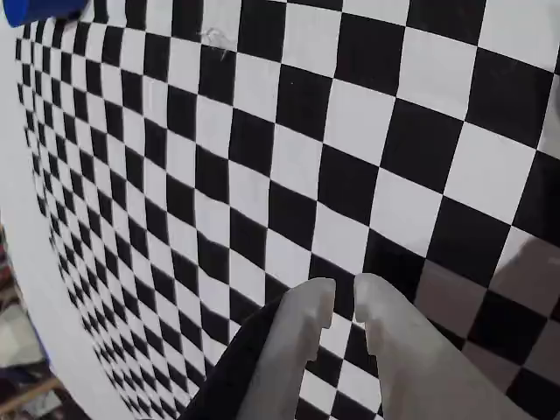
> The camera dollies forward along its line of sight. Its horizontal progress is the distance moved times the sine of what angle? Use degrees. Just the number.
48
